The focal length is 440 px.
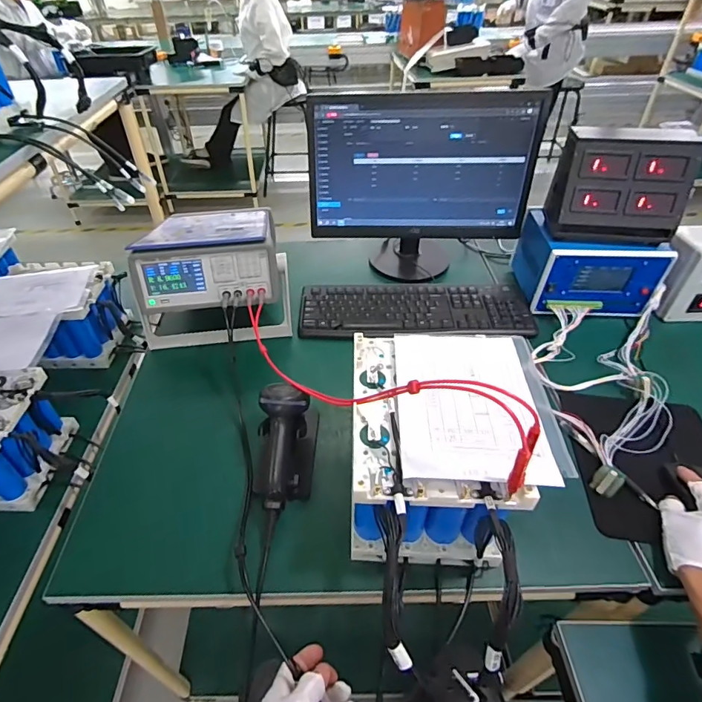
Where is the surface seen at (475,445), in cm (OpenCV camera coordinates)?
(12.7, 9.6, 46.2)

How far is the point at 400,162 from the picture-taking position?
2.808 ft

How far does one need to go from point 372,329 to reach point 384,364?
258 millimetres

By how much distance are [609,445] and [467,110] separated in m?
0.612

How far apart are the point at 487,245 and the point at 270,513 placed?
0.800 meters

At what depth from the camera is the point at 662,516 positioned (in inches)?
22.17

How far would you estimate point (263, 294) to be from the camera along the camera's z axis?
2.368ft

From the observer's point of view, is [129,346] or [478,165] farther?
[129,346]

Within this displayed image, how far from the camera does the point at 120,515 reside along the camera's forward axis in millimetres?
553

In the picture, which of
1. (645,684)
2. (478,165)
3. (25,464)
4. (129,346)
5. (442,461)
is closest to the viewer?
(442,461)

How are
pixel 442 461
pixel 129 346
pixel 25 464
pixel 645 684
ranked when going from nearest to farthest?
pixel 442 461 → pixel 645 684 → pixel 25 464 → pixel 129 346

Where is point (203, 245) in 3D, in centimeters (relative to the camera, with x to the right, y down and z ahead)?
(-23.7, -17.0, 68.4)

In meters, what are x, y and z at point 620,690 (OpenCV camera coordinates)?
(0.299, 0.378, 0.520)

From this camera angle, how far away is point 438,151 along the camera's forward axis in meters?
0.843

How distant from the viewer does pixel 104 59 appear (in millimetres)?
2043

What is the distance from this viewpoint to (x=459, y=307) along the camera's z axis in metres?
0.866

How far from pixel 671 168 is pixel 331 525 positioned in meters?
0.756

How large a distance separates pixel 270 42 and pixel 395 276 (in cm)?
197.8

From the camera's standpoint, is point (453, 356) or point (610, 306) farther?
point (610, 306)

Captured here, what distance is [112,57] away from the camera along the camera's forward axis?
81.12 inches

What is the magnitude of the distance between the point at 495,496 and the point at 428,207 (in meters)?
0.639

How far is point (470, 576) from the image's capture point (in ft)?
1.718

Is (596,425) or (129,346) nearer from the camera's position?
(596,425)
